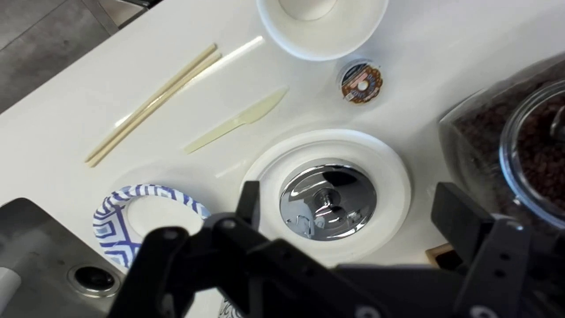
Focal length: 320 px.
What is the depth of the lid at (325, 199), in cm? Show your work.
Physical size ≈ 12.8 cm
Edges: (280, 199), (376, 199)
Size in pixels = 376 - 280 = 96 px
Distance from the camera = focal length * physical size / size in pixels = 320 * 12.8 / 96 = 42.7 cm
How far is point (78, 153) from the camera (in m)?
0.396
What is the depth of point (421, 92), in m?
0.365
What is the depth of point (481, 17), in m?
0.325
